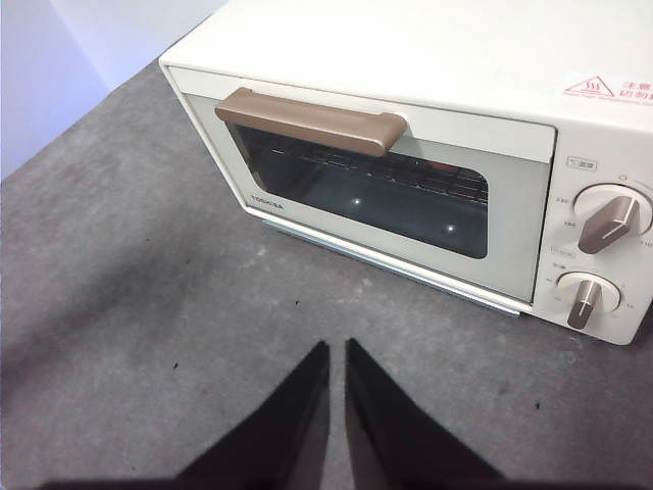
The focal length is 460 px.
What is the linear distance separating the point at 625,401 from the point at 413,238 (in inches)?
7.25

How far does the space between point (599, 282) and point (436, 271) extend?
0.127 meters

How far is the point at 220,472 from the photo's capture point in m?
0.067

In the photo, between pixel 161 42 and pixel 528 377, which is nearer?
pixel 528 377

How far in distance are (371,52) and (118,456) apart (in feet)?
1.196

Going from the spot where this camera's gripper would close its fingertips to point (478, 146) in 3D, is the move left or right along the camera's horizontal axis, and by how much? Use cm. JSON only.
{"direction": "right", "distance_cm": 7.6}

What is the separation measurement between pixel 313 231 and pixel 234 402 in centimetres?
16.9

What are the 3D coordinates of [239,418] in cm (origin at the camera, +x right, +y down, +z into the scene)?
(-7.7, 14.1, 37.4)

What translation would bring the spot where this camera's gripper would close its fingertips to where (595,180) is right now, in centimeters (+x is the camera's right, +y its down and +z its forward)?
(12.6, -6.1, 10.2)

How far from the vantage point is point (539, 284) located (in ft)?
1.022

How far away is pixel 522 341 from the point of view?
361 millimetres

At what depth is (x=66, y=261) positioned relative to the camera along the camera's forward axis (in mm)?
548

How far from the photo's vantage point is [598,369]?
33.5 centimetres

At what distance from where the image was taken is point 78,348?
0.460 m

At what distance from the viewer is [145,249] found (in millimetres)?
530

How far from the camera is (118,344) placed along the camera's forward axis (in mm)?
451

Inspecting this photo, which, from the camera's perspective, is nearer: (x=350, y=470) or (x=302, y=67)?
(x=302, y=67)

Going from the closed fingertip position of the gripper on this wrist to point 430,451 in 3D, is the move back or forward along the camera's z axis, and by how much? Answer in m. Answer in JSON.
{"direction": "back", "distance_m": 0.052}

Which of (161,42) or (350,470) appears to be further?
(161,42)

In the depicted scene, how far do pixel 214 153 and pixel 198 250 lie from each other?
0.141 metres

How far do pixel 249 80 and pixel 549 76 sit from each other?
18.4cm

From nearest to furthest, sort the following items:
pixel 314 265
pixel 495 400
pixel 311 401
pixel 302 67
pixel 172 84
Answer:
pixel 311 401 < pixel 302 67 < pixel 495 400 < pixel 172 84 < pixel 314 265

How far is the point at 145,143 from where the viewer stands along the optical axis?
67.9cm

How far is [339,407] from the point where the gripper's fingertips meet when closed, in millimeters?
258

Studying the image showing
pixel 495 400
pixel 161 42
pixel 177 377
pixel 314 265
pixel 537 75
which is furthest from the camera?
pixel 161 42

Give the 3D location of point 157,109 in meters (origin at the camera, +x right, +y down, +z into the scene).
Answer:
(-0.281, -0.213, 0.735)

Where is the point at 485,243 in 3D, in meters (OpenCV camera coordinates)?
(0.103, 0.000, 0.315)
